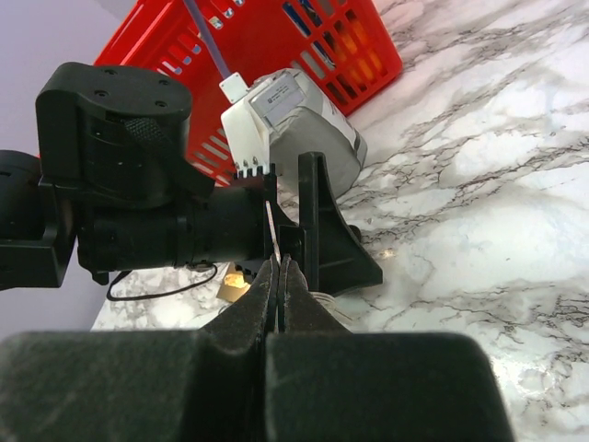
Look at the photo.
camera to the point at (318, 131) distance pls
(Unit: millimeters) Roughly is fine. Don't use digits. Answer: Three hundred forty-eight millimetres.
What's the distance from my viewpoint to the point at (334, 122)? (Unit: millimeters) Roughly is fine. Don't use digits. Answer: Three hundred fifty-five millimetres.
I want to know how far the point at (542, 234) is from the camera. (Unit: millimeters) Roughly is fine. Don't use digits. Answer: Two hundred forty-eight millimetres.
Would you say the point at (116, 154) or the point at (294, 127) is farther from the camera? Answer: The point at (294, 127).
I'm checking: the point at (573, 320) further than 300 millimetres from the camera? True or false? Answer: False.
